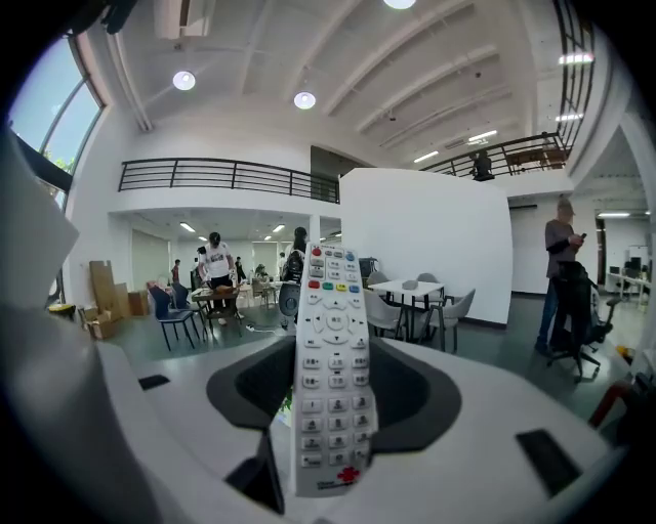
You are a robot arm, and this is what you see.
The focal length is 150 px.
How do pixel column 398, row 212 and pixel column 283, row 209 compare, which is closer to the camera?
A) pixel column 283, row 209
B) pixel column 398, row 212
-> B) pixel column 398, row 212
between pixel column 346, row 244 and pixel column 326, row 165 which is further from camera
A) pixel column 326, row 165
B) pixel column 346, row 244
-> A) pixel column 326, row 165
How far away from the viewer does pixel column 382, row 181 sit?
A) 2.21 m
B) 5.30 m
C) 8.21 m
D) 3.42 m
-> D) 3.42 m
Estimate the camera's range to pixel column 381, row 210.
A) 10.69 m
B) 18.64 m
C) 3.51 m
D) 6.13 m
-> C) 3.51 m
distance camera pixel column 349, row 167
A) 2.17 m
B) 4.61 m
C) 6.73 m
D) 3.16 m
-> C) 6.73 m
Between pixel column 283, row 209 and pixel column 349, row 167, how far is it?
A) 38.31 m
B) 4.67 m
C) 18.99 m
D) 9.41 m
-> B) 4.67 m
